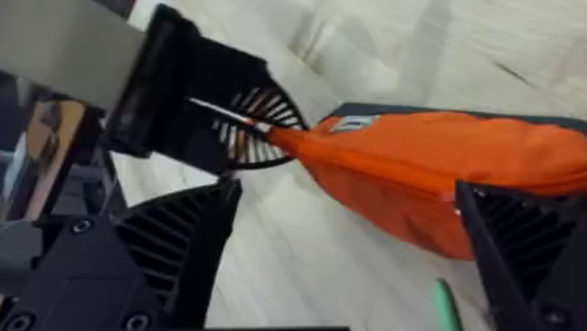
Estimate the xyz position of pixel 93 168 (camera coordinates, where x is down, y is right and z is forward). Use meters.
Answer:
(0.018, -1.308, 3.338)

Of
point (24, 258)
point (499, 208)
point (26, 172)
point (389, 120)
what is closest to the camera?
point (499, 208)

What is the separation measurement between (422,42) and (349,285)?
20.0cm

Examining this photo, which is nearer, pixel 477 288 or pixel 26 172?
pixel 477 288

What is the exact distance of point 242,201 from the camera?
527 millimetres

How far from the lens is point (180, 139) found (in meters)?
0.336

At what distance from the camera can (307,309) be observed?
416 millimetres

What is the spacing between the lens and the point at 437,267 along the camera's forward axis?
0.321 meters

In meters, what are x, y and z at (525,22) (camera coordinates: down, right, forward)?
(-0.094, 0.152, 0.298)

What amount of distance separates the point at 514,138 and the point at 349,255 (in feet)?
0.617

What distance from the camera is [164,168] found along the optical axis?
695 mm

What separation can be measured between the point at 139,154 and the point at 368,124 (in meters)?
0.153

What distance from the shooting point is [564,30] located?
277 mm

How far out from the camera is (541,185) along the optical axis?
0.703ft

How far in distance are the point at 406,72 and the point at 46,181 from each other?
160.7 cm

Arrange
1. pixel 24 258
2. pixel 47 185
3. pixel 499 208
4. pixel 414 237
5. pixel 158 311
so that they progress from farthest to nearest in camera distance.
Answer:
pixel 47 185 > pixel 24 258 > pixel 414 237 > pixel 499 208 > pixel 158 311

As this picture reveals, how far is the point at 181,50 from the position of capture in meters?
0.333

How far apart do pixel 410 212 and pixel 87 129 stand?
1.539 meters

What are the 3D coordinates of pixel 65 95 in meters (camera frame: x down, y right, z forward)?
(-0.041, -0.130, 0.289)

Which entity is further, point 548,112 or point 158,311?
point 548,112

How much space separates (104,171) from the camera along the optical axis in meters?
3.372

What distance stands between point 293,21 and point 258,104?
0.203 m

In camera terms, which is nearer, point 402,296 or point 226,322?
point 402,296
